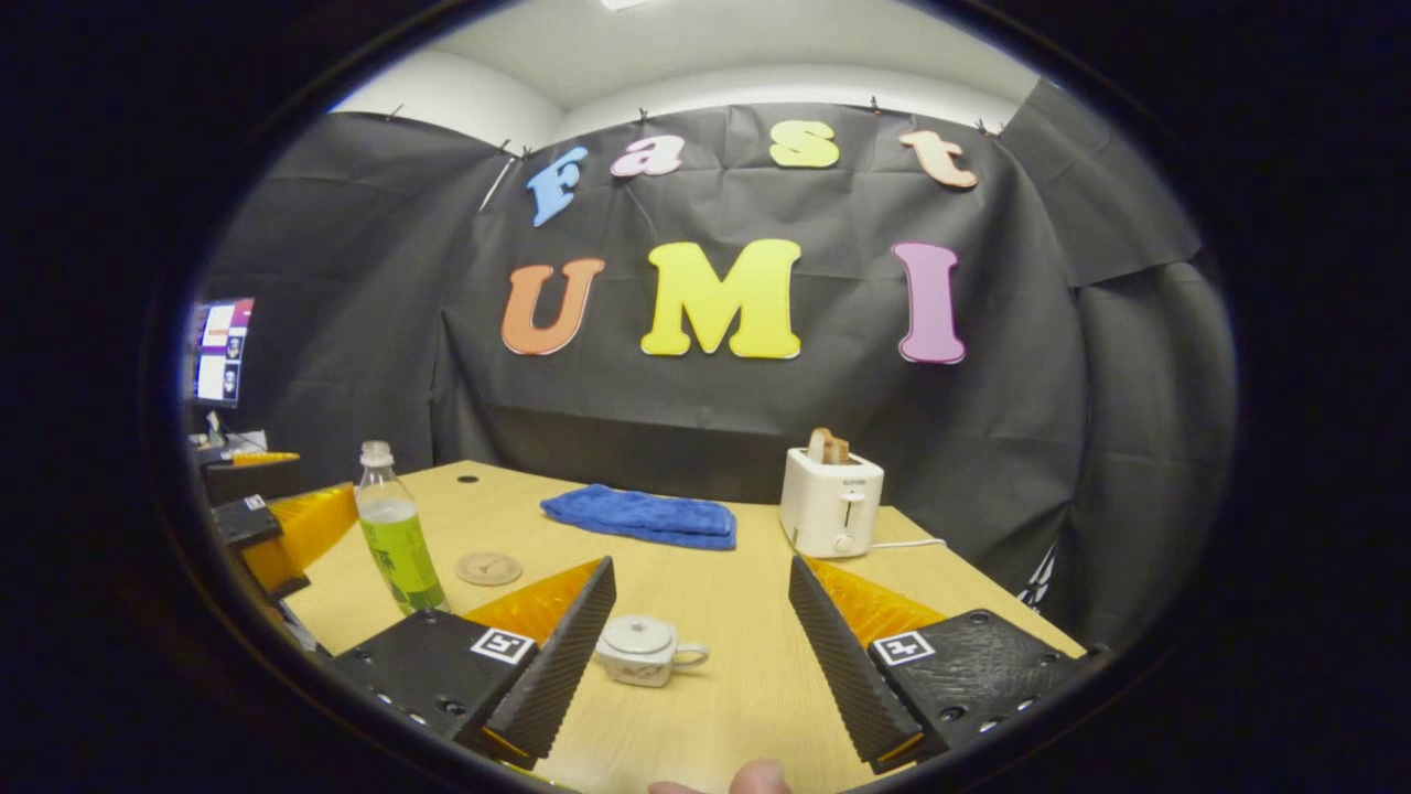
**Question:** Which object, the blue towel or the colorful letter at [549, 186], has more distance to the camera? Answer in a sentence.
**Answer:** My answer is the colorful letter.

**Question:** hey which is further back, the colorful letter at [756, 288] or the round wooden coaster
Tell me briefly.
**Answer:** The colorful letter.

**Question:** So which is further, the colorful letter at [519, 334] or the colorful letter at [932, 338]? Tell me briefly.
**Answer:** The colorful letter at [519, 334], I'd say.

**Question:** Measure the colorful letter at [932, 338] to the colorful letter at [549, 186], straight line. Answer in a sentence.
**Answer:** It's about 1.238 metres.

